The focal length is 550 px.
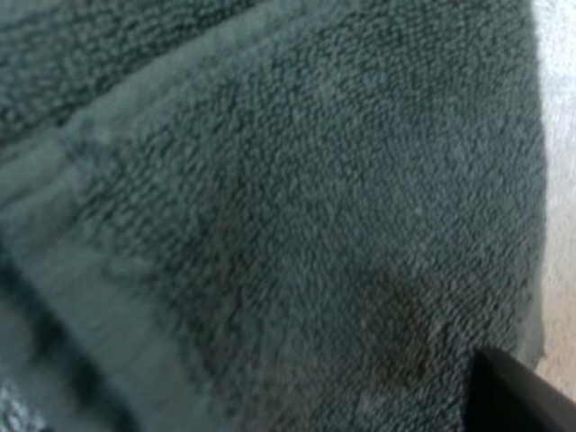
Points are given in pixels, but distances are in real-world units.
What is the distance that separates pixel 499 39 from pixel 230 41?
65 mm

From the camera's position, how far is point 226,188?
0.09m

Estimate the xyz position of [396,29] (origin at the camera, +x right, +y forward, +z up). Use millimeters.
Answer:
(18, 106, 38)

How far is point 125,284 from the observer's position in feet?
0.27

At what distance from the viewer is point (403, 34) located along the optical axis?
107mm

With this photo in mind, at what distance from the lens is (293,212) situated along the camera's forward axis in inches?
3.82

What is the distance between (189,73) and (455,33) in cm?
6.0

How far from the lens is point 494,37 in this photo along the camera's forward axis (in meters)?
0.12

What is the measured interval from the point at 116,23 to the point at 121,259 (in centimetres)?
3.3

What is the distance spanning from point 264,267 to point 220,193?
0.051 feet

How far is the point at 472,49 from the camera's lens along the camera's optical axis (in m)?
0.12

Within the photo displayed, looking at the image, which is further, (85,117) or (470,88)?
(470,88)

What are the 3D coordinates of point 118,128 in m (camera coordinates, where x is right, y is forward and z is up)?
(-0.026, 0.079, 0.014)

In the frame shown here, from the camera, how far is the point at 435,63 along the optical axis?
11.3 cm

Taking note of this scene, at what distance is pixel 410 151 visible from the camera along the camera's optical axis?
11.2 centimetres

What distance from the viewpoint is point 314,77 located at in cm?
9.6

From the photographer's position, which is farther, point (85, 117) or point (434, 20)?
point (434, 20)

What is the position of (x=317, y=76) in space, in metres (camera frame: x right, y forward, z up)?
(0.003, 0.096, 0.026)

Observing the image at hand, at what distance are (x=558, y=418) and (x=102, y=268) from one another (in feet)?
0.23

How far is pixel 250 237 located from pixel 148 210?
18 millimetres

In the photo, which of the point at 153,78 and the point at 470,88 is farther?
the point at 470,88
